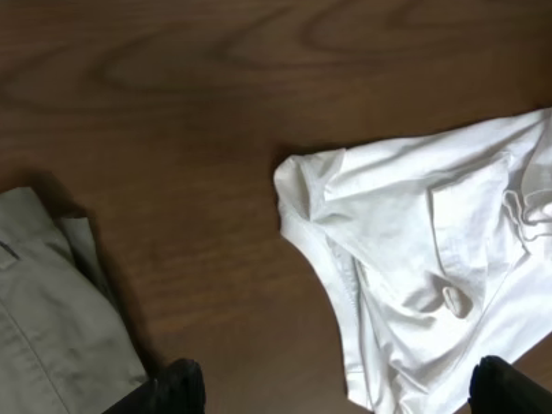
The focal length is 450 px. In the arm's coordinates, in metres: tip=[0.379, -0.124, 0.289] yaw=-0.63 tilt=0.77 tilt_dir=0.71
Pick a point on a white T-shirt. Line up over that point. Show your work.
White T-shirt: pixel (465, 228)
Where the gripper would land: (258, 361)
Gap right in the picture ≈ 0.184 m
Gap up in the picture ≈ 0.122 m
Picture right, in the arm's axes = (cos(yaw), sin(yaw)) = (cos(-0.63), sin(-0.63)) = (0.808, -0.589)
Picture up, in the arm's axes = (-sin(yaw), cos(yaw)) = (0.589, 0.808)
Move = gap right × picture right + gap up × picture up = 0.184 × (0.808, -0.589) + 0.122 × (0.589, 0.808) = (0.221, -0.010) m
Target = tip + move = (0.379, -0.124) + (0.221, -0.010) = (0.600, -0.134) m
Length of the move = √(0.221² + (-0.010)²) = 0.221 m
Lined up before moving (within 0.02 m)? 0.221 ≥ 0.02, so no
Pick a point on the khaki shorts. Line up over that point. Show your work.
Khaki shorts: pixel (18, 360)
Where the gripper would land: (258, 361)
Gap right in the picture ≈ -0.148 m
Gap up in the picture ≈ 0.001 m
Picture right, in the arm's axes = (cos(yaw), sin(yaw)) = (cos(-0.63), sin(-0.63)) = (0.808, -0.589)
Picture up, in the arm's axes = (-sin(yaw), cos(yaw)) = (0.589, 0.808)
Move = gap right × picture right + gap up × picture up = -0.148 × (0.808, -0.589) + 0.001 × (0.589, 0.808) = (-0.119, 0.088) m
Target = tip + move = (0.379, -0.124) + (-0.119, 0.088) = (0.260, -0.036) m
Length of the move = √((-0.119)² + 0.088²) = 0.148 m
Lined up before moving (within 0.02 m)? 0.148 ≥ 0.02, so no
